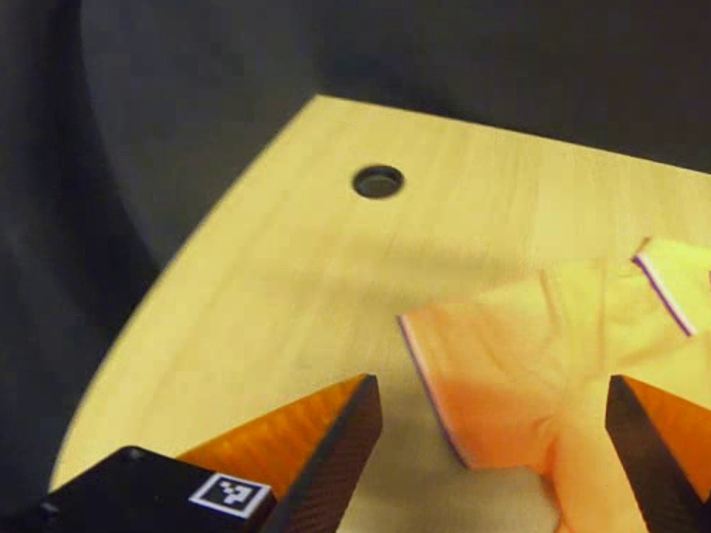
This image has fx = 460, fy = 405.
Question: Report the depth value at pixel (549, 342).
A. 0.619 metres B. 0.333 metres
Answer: B

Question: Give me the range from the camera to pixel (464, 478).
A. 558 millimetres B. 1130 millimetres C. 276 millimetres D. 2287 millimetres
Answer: C

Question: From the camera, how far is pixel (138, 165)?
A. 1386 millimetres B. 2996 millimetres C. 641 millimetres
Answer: C

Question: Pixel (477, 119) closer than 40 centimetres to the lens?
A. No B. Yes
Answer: A

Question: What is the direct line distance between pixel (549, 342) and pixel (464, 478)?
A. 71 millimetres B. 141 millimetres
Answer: B

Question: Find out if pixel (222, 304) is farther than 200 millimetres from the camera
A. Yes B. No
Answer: A

